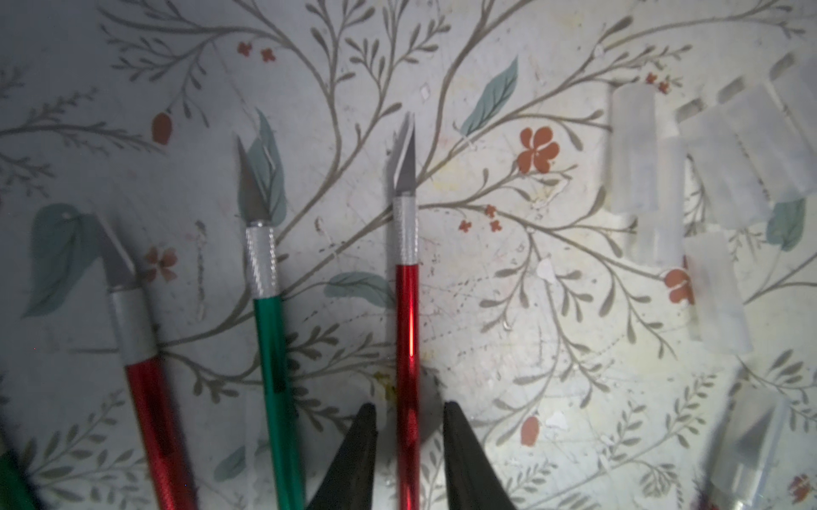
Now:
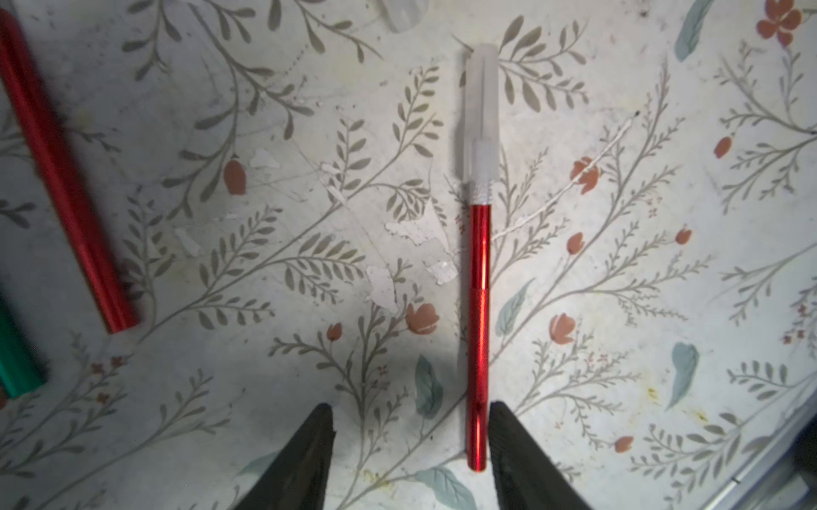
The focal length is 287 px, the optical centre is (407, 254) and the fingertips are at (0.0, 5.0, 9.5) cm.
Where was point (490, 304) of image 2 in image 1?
out of view
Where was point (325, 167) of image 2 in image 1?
[603, 438]
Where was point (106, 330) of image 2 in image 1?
out of view
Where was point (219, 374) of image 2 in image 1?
out of view
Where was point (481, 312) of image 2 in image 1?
out of view
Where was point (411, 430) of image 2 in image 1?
out of view
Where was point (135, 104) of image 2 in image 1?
[473, 351]
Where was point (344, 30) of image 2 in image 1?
[655, 329]
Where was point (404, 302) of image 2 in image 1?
out of view
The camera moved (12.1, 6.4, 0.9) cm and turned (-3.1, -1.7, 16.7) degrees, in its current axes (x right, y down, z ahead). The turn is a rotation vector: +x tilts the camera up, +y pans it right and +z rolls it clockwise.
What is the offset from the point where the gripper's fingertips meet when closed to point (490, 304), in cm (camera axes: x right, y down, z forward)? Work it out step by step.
In image 1: out of view, so can't triangulate
Depth by eye ≈ 10.3 cm
Right of the camera = (x - centre x) * depth / focal length = (490 - 407) * 10.3 / 287 = 3.0 cm
Down from the camera = (y - centre y) * depth / focal length = (304 - 254) * 10.3 / 287 = 1.8 cm
From the fingertips = (right, down, depth) - fingertips = (3.0, 1.8, 10.3) - (0.0, 5.0, 9.5) = (3.0, -3.2, 0.8) cm
Between the fingers? no
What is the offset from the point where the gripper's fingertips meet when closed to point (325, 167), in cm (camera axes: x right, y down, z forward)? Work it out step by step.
In image 1: (603, 438)
Lens distortion: small
Without the rotation = (603, 438) rotated by (3.1, 1.7, -16.7) degrees = (653, 357)
Parallax in x = 653 - 325 = 328 px
Pixels from centre = 653 - 407 = 246 px
Depth = (focal length * move right - pixels from centre * move ahead) / parallax = (287 * 12.1 - 246 * 0.9) / 328 = (3472.7 - 221.4) / 328 = 3251.3 / 328 = 9.9 cm
Right of the camera ≈ -2.9 cm
Down from the camera ≈ -2.8 cm
From the fingertips = (right, down, depth) - fingertips = (-2.9, -2.8, 9.9) - (0.0, 5.0, 9.5) = (-2.9, -7.8, 0.4) cm
Between the fingers? no
